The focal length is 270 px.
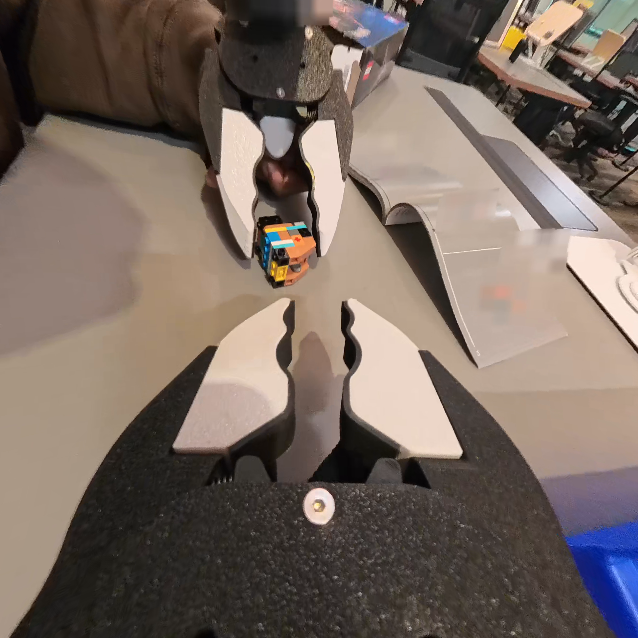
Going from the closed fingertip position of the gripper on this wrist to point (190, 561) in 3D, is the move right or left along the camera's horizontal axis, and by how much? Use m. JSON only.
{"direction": "left", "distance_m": 0.020}

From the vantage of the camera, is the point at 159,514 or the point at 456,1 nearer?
the point at 159,514

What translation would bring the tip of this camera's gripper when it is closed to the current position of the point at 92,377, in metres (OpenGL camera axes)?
(-0.124, -0.041, -0.002)

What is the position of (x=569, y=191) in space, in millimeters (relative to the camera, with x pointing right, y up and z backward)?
(430, 218, -460)

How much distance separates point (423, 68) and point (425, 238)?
225.8 centimetres

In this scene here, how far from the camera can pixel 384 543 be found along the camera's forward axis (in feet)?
0.15

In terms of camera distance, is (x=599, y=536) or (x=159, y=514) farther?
(x=599, y=536)

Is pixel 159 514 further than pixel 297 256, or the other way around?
pixel 297 256

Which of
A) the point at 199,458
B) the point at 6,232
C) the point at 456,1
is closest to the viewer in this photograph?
the point at 199,458

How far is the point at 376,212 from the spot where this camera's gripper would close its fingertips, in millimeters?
194

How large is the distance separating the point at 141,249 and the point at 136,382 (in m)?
0.10

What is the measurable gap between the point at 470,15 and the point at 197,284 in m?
2.40

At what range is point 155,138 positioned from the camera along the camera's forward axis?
266 millimetres

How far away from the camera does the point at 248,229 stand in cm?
18.4

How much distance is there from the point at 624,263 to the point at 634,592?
41.0 cm

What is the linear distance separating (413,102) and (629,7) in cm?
685.8

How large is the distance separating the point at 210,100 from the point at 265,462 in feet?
0.68

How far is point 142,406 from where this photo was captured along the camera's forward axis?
145 mm

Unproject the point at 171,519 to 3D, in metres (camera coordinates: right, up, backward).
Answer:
(-0.026, -0.036, -0.048)

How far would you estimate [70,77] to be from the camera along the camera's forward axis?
211mm

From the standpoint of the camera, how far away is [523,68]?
74.71 inches

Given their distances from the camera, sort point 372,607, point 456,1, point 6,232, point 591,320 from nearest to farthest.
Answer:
point 372,607 → point 6,232 → point 591,320 → point 456,1

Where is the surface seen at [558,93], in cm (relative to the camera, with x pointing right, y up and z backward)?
(156.6, 147.1, -174.9)

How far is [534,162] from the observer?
0.49 metres

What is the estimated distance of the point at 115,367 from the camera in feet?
0.50

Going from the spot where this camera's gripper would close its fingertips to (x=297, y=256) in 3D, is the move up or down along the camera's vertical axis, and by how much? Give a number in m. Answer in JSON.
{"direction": "up", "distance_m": 0.035}

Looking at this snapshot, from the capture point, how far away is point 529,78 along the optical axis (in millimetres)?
1736
